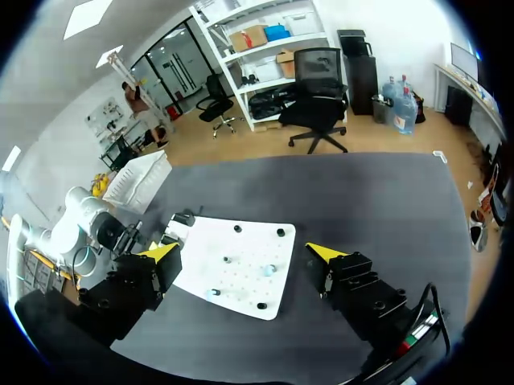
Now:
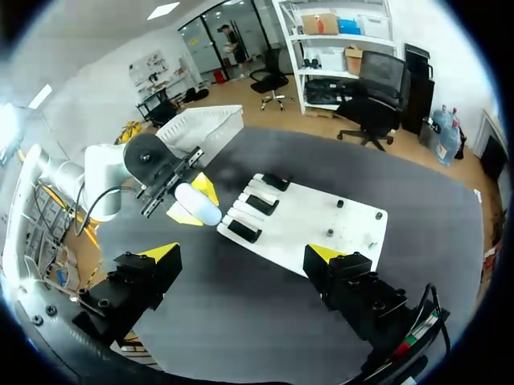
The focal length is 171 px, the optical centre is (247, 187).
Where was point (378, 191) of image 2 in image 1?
[285, 203]
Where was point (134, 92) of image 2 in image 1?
[96, 143]
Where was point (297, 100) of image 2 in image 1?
[245, 119]
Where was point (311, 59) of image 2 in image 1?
[248, 76]
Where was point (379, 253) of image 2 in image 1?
[284, 273]
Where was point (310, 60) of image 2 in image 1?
[248, 77]
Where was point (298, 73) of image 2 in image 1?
[239, 93]
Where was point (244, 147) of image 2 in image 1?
[170, 189]
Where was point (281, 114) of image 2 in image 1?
[232, 137]
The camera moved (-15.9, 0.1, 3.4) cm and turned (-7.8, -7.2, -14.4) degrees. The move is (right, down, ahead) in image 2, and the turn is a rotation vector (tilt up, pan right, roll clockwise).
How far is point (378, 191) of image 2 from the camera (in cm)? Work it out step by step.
Match in image 1: (285, 203)
Lens distortion: too large to triangulate
Depth by eye ~ 27.0 cm
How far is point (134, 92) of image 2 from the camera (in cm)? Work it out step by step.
Match in image 1: (96, 143)
Lens distortion: too large to triangulate
Depth by eye ~ 306.9 cm
